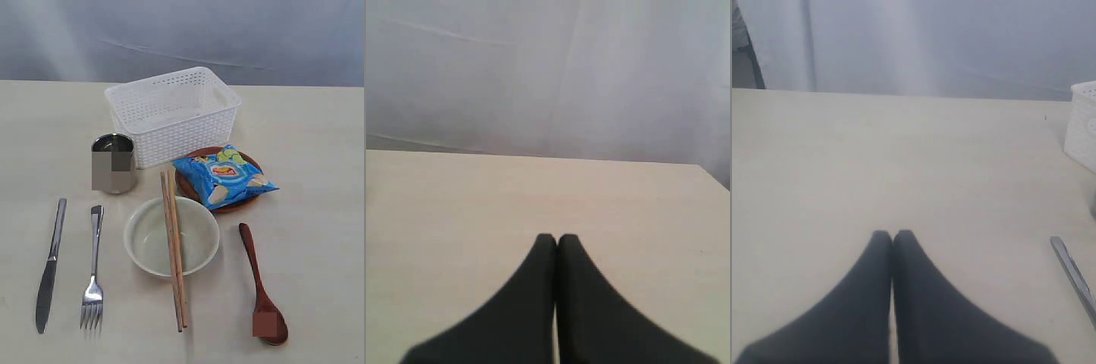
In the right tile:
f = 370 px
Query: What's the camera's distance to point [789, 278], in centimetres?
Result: 32.7 centimetres
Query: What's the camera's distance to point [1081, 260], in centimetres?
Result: 35.9 centimetres
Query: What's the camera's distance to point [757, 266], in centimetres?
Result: 33.6 centimetres
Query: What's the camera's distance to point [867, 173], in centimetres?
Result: 46.8 centimetres
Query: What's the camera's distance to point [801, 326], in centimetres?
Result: 6.3 centimetres
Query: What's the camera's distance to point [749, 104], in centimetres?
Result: 62.2 centimetres
